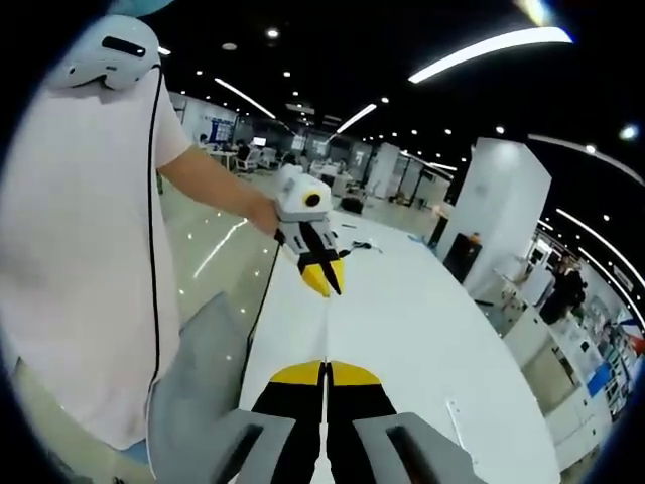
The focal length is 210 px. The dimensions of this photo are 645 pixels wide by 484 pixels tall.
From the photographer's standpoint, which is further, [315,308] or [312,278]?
[315,308]

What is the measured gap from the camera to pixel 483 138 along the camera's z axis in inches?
92.83

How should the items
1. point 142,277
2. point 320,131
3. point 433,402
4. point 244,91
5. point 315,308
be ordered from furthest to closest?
point 320,131 > point 244,91 > point 315,308 > point 433,402 > point 142,277

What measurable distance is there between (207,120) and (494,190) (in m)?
7.503

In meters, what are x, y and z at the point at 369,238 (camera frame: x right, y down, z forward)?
(0.328, -0.158, 1.485)

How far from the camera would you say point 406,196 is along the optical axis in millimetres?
6494

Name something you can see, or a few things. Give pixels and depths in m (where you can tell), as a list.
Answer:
- pale shirt [81, 252]
- bag [328, 328]: 0.648 m
- table [433, 313]: 0.870 m
- white pillar [494, 213]: 2.177 m

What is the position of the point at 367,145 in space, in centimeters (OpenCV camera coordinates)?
(143.2, -373.2, 608.9)

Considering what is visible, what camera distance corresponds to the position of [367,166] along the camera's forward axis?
20.896 feet

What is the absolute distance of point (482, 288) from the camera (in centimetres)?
248.1

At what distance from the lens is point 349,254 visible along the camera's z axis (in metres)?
1.151

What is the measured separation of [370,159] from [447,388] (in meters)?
6.916

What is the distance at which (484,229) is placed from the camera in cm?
233.6

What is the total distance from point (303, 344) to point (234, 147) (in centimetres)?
642.6

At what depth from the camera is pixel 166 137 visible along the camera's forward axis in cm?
25.1

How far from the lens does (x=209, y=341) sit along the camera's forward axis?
37.4cm

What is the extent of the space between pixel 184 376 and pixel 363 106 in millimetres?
5655

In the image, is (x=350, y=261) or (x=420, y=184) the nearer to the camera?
(x=350, y=261)
